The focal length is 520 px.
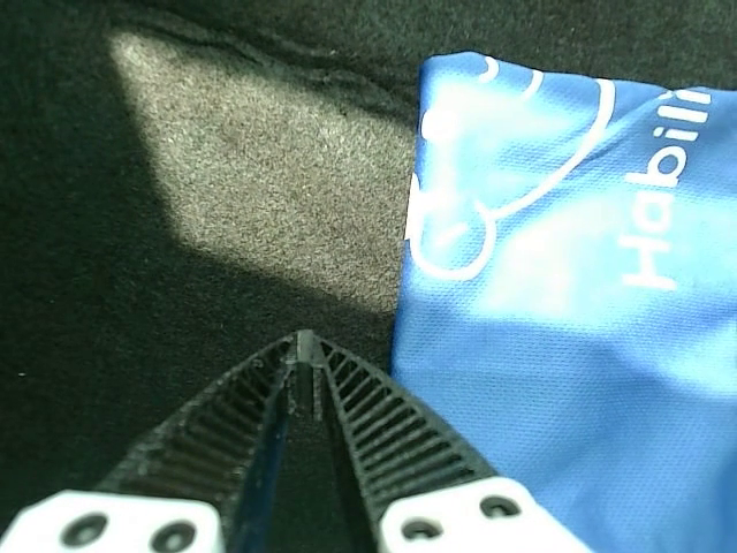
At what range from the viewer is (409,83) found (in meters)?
0.18

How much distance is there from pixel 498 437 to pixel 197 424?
0.362 ft

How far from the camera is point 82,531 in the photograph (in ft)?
0.23

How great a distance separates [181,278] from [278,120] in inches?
2.45

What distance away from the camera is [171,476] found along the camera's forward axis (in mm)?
81

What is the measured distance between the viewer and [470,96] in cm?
17.5

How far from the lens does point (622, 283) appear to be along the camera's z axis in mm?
178

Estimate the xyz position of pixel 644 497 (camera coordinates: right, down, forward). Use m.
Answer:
(0.095, 0.075, 0.172)

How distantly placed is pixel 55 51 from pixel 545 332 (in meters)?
0.19

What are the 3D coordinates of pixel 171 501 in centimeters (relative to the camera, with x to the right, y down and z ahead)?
(-2.7, 3.4, 7.6)

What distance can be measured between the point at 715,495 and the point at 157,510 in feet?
0.60

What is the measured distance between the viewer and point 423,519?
2.97 inches

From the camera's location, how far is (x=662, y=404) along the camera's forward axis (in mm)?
176

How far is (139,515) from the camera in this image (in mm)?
72

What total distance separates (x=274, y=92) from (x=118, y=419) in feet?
0.39

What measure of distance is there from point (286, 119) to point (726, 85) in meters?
0.16

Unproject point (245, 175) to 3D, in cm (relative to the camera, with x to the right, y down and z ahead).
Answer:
(-3.7, -3.1, 17.7)

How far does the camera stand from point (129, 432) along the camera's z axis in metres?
0.17
